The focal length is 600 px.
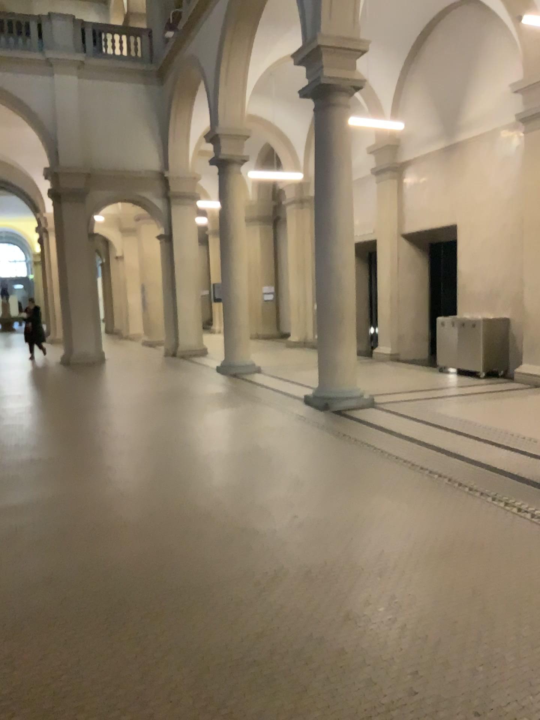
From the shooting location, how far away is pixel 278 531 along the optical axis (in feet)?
13.1

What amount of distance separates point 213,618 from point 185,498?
5.89 ft

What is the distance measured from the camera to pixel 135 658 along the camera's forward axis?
2.66m

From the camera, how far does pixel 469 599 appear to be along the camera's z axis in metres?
3.07

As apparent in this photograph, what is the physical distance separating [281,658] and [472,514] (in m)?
2.09

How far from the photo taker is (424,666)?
2.54m

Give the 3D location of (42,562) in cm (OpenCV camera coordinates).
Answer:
(-137, 127, 364)

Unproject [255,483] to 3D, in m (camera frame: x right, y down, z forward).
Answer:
(-0.11, 1.09, 4.98)

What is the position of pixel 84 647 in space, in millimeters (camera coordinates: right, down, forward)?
(-842, 1346, 2756)

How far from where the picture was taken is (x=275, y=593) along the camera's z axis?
318cm

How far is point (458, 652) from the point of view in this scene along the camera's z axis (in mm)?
2631

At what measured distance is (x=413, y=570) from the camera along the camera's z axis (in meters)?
3.39

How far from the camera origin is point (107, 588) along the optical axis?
3297 mm

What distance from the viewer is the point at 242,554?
12.0 ft
